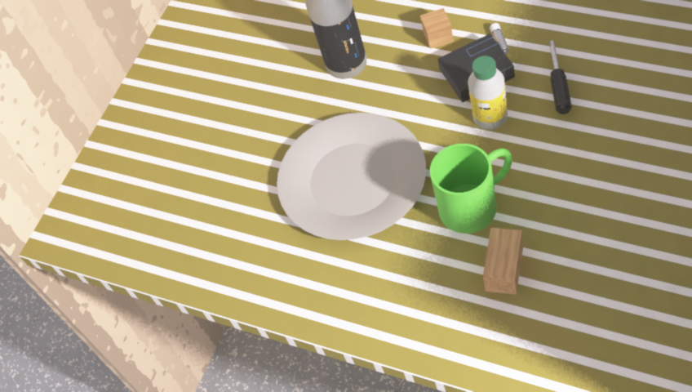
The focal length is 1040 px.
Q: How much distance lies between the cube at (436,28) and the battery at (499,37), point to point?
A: 0.09 m
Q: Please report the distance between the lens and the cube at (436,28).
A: 1.49 m
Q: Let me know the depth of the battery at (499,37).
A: 1.49 m
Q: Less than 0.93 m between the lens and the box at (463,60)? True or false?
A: false
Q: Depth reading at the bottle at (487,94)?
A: 1.36 m
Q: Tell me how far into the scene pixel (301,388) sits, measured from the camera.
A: 2.03 m
